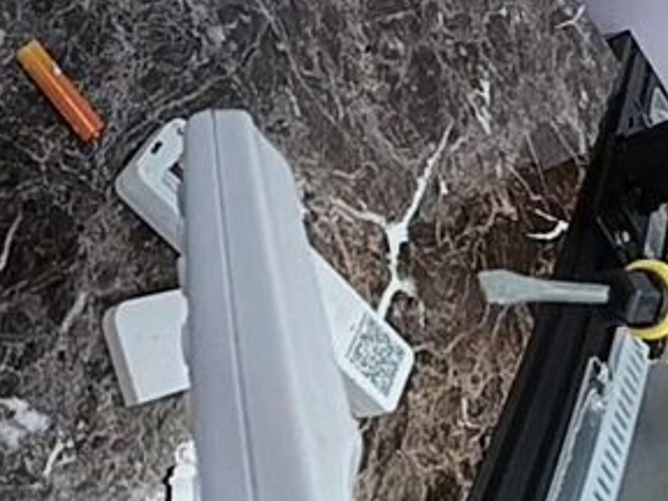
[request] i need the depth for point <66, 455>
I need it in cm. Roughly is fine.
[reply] 25cm
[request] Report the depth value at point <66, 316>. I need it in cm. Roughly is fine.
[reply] 26cm
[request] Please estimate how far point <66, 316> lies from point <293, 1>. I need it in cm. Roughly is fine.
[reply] 22cm
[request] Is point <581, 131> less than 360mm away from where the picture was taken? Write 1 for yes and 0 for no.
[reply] 0
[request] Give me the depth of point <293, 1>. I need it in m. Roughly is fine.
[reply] 0.40m
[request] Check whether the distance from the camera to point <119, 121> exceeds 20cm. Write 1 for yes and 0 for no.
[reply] 1
